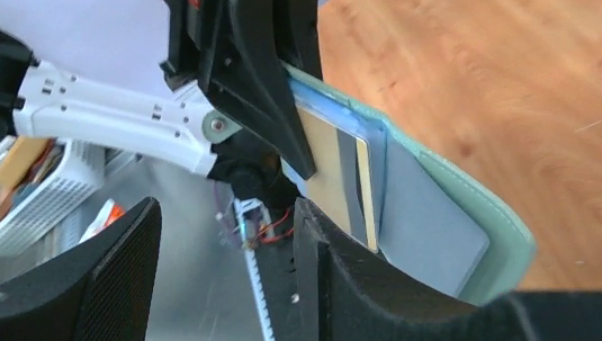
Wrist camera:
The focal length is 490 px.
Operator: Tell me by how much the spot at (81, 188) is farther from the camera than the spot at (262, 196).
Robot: ~29.0 centimetres
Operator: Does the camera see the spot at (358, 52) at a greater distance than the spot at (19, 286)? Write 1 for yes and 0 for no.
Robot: 1
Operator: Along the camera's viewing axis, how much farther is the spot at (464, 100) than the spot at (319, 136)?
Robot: ~27.3 centimetres
